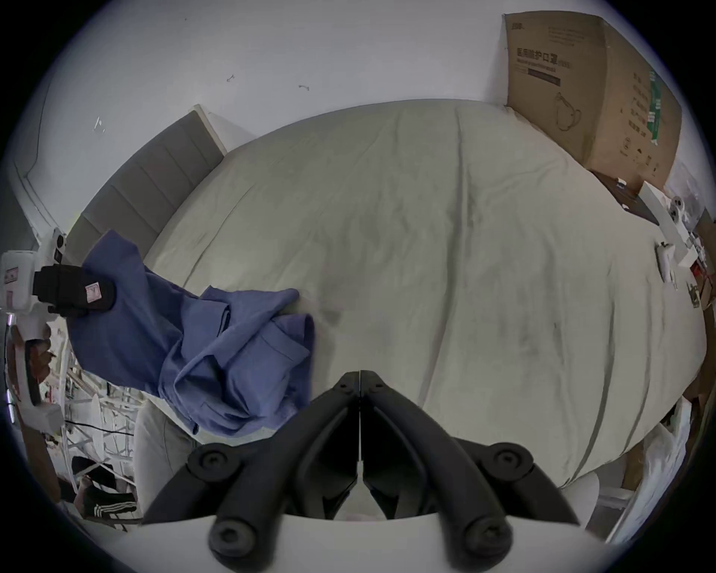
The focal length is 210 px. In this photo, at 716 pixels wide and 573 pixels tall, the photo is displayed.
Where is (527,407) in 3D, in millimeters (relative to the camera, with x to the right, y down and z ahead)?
(157, 112, 133)

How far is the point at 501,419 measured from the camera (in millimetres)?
136

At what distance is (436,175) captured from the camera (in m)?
0.319

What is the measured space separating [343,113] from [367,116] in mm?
174

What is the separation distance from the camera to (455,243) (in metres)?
0.241

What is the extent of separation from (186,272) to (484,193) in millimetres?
591

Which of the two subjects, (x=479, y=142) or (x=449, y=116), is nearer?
(x=479, y=142)

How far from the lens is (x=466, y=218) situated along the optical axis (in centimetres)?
25.7

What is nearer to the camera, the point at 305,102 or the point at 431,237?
the point at 431,237

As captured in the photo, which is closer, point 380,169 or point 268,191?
point 380,169

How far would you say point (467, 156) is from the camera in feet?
1.104

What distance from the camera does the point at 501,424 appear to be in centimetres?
13.4

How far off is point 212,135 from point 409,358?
1383 mm

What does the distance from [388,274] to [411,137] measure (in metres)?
0.403

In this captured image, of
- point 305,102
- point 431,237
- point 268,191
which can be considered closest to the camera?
point 431,237

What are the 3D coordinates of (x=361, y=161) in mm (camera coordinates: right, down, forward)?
(7, -262, 395)

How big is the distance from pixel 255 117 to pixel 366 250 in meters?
1.107

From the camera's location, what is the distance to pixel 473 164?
1.049ft

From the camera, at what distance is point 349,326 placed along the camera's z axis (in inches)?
8.65

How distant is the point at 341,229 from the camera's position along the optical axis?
29.8 centimetres

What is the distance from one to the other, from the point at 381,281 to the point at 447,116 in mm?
627

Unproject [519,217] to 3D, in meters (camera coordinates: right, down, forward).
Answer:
(0.235, -0.101, 0.238)

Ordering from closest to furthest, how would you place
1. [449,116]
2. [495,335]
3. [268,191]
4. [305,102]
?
[495,335] → [268,191] → [449,116] → [305,102]
